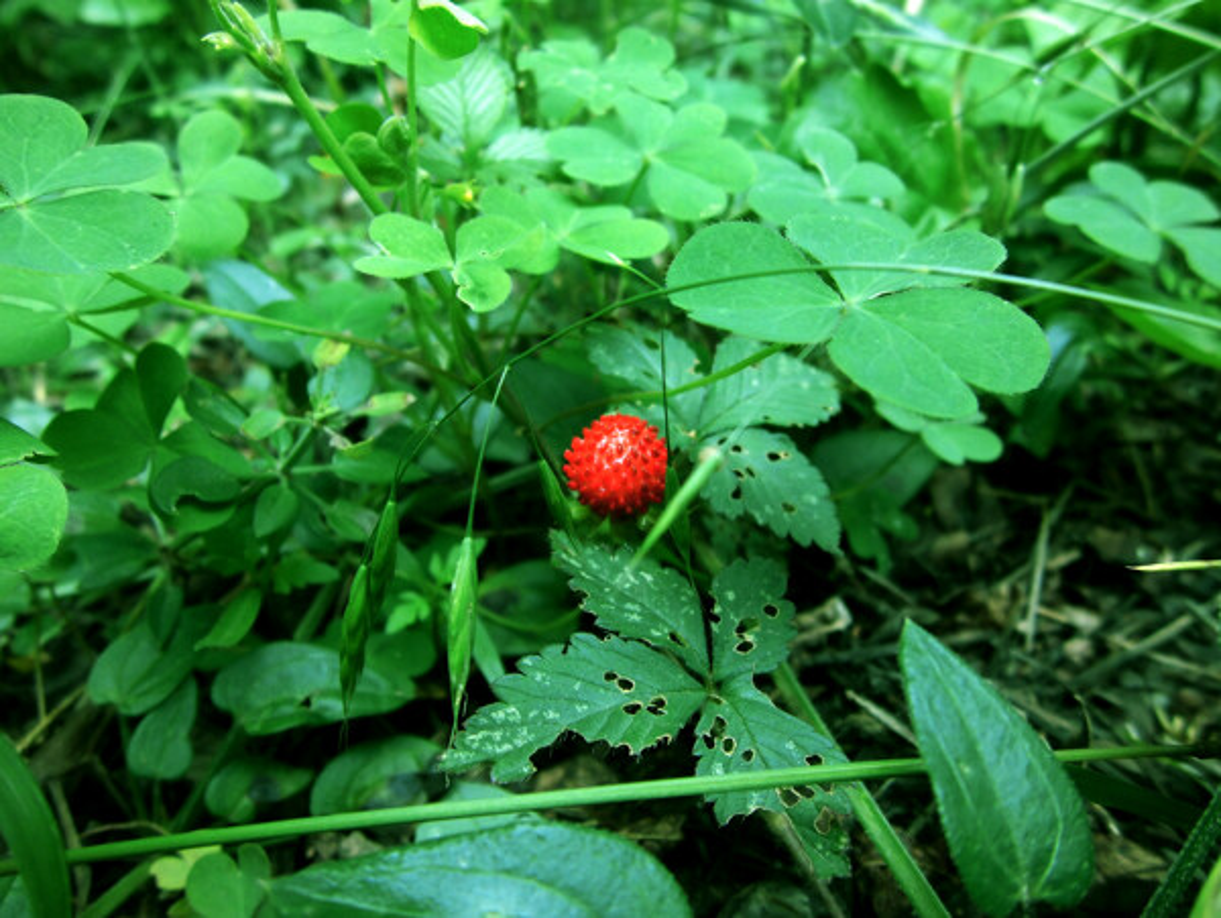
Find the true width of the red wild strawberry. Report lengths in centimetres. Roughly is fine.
About 1 centimetre.
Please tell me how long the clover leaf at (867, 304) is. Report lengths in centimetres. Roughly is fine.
About 4 centimetres.
